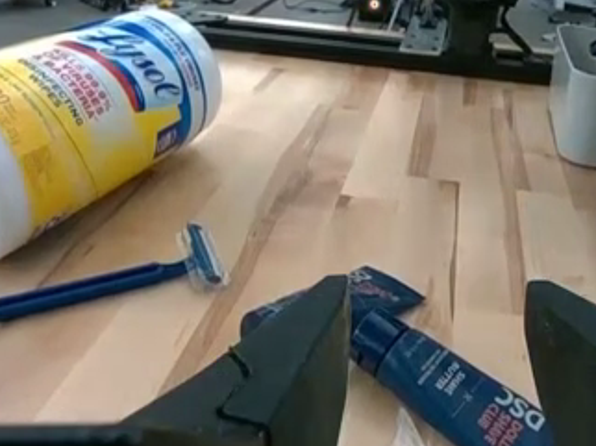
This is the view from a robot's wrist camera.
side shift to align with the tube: Right by 0.7 inches.
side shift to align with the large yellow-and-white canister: Left by 7.8 inches.
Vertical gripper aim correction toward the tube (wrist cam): Down.
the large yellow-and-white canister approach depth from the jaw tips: 8.3 inches.
